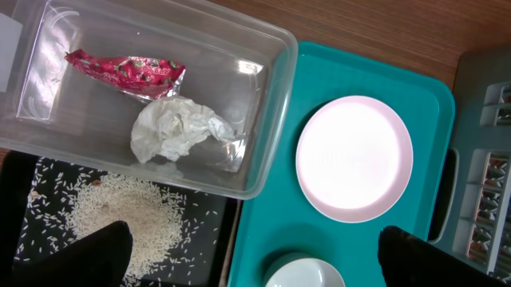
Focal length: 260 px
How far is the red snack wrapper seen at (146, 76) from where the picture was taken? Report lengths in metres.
Estimated at 0.326 metres.
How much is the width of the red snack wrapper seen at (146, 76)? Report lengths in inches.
I'd put it at 1.6 inches.
